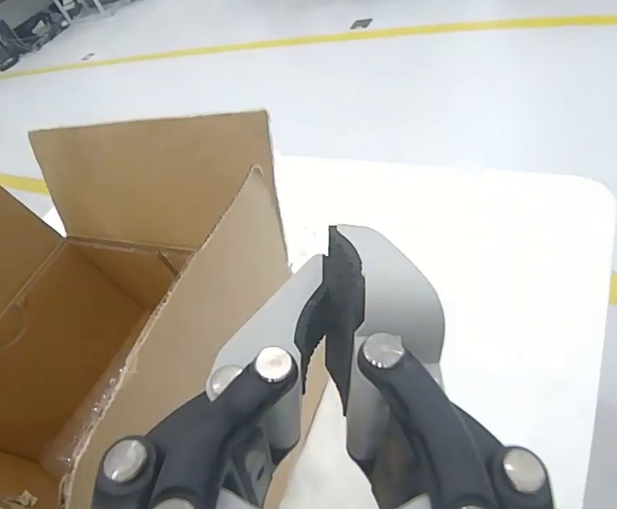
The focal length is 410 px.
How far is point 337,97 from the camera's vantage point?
1992 mm

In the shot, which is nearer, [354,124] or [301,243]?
[301,243]

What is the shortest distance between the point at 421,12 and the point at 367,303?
2675mm

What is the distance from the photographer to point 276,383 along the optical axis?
3.26 inches

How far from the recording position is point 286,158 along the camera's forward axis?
71.0 cm

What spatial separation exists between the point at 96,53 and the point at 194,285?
14.069 ft

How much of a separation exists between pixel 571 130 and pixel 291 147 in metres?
1.133

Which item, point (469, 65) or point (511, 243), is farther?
point (469, 65)

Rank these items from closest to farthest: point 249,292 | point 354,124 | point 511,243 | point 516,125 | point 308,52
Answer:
point 249,292 < point 511,243 < point 516,125 < point 354,124 < point 308,52

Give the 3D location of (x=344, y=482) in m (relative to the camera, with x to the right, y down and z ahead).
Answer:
(0.030, 0.214, 0.367)

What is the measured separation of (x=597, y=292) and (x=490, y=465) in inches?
16.30

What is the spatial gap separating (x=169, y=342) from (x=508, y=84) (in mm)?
1866

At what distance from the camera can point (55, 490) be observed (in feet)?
1.255

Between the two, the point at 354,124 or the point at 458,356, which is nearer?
the point at 458,356

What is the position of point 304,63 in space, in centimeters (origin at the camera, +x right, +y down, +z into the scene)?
(-4.3, -108.6, 231.4)

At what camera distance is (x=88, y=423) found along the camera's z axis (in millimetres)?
502

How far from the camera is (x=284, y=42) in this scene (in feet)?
8.461

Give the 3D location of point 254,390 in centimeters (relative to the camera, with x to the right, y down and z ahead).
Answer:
(-1.2, 2.8, 8.1)

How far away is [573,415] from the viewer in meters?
0.333

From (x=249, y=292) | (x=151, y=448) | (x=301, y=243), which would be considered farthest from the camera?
(x=301, y=243)

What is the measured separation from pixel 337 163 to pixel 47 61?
179.34 inches

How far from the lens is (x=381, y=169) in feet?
1.997

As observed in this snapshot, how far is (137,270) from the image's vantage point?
1.524ft
